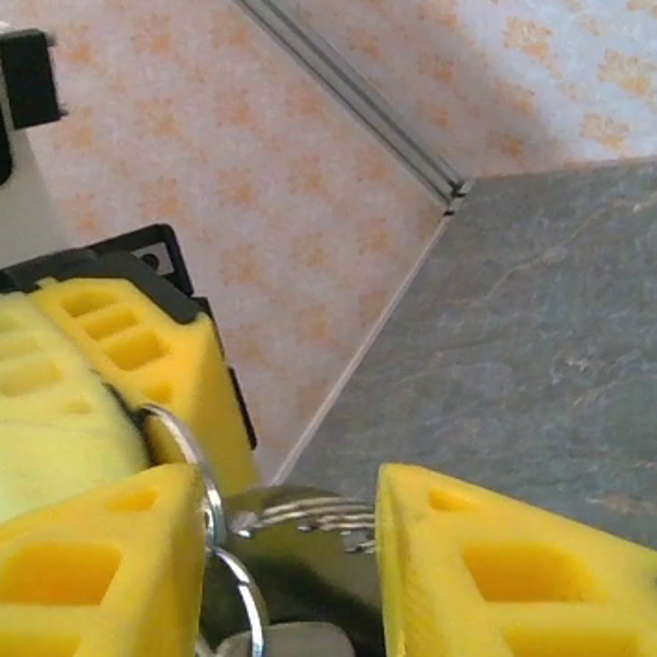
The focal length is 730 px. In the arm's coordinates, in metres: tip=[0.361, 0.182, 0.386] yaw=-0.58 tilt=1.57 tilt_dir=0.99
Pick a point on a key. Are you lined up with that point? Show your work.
Key: pixel (303, 648)
Where the gripper would land if lowered straight down: below the image
Offset right in the image ≈ -0.018 m
Offset up in the image ≈ -0.003 m
Image right, in the arm's axes = (cos(yaw), sin(yaw)) = (cos(-0.58), sin(-0.58)) = (0.836, -0.548)
Image up, in the arm's axes = (-sin(yaw), cos(yaw)) = (0.548, 0.836)
Move = offset right × image right + offset up × image up = -0.018 × (0.836, -0.548) + (-0.003) × (0.548, 0.836) = (-0.017, 0.007) m
Goal = tip + move = (0.361, 0.182) + (-0.017, 0.007) = (0.344, 0.189) m
Length of the move = √((-0.017)² + 0.007²) = 0.018 m
Lined up (within 0.02 m)? 0.018 < 0.02, so yes
